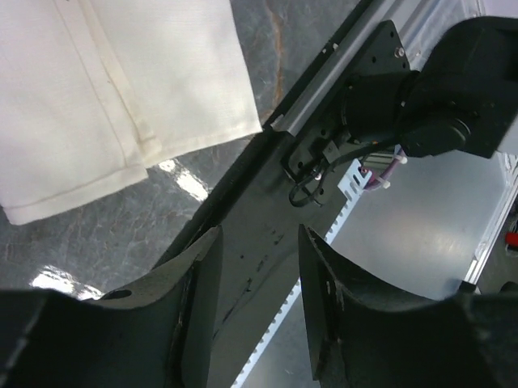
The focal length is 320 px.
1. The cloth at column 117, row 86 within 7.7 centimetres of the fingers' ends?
No.
